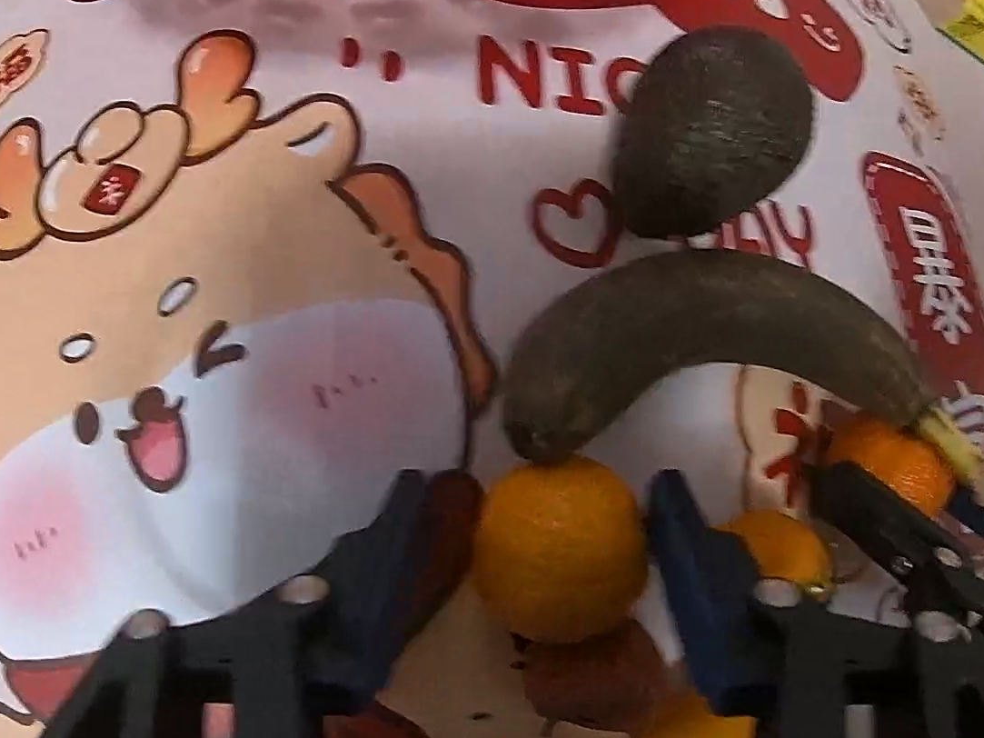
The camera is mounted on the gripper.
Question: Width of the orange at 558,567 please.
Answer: Best guess: 35mm.

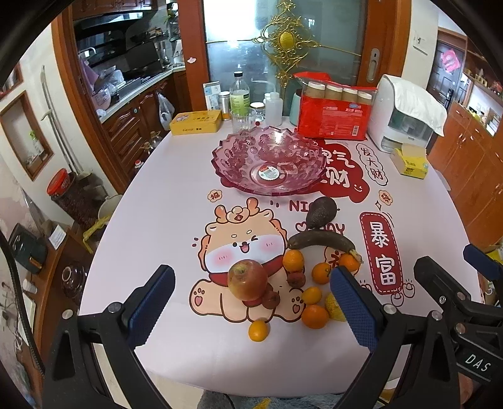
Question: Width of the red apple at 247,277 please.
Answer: Best guess: 64mm.

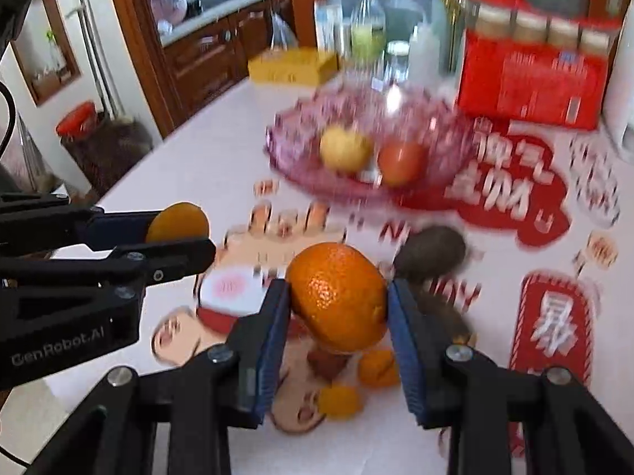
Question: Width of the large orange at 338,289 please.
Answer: Best guess: 43mm.

